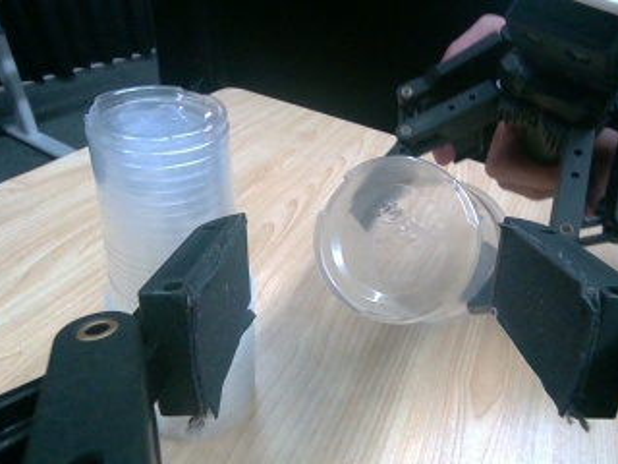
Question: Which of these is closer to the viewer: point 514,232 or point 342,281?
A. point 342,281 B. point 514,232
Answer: B

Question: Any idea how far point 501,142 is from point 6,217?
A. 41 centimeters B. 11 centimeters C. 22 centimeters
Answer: A

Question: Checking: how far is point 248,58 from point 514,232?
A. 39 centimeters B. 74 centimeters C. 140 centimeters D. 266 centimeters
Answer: C

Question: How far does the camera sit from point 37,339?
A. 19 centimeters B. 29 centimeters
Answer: B

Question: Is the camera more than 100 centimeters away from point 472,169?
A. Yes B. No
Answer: B

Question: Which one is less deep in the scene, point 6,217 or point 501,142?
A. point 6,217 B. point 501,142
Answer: B

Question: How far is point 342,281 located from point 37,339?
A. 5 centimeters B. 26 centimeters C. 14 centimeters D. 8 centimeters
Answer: B

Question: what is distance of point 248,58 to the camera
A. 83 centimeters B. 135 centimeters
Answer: B

